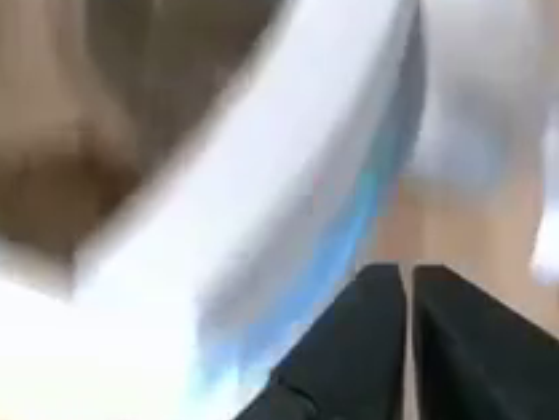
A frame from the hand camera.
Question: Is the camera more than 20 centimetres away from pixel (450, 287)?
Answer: no

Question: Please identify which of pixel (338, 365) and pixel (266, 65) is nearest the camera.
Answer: Should be pixel (338, 365).

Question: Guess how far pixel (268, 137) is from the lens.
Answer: Around 22.4 centimetres.

